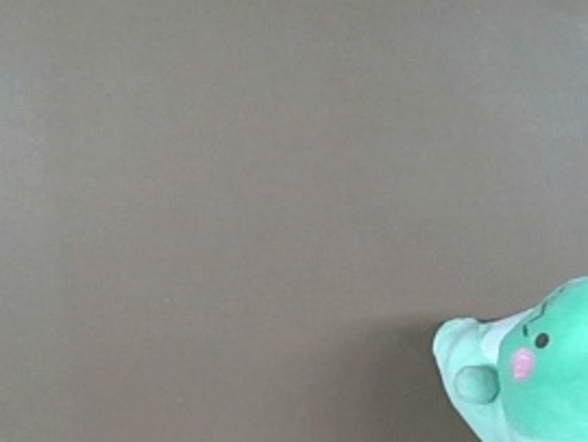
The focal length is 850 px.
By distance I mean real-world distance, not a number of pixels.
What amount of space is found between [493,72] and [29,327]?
0.36 metres

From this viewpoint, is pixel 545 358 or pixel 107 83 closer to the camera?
pixel 545 358

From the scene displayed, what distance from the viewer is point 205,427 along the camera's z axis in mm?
573

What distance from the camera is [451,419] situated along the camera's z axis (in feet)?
1.92

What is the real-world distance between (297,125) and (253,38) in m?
0.06

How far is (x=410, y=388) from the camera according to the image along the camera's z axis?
0.58 metres

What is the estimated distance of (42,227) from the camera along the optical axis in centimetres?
56.5

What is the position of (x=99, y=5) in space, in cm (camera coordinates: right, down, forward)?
(-12.8, -14.0, 56.8)

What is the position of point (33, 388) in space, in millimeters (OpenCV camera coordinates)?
(-180, 116, 564)

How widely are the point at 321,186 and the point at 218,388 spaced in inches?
6.11

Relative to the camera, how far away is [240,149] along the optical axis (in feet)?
1.89

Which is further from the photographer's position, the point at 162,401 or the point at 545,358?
the point at 162,401

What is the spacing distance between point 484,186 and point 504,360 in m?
0.16

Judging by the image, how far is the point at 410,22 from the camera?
0.58 m

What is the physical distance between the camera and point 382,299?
582mm

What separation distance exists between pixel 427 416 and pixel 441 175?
16.7cm

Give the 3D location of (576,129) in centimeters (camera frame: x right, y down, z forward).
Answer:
(19.0, -6.0, 59.1)

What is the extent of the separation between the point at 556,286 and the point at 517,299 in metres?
0.03

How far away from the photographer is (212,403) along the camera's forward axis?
0.57m

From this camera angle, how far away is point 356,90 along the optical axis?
580mm

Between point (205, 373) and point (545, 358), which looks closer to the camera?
point (545, 358)
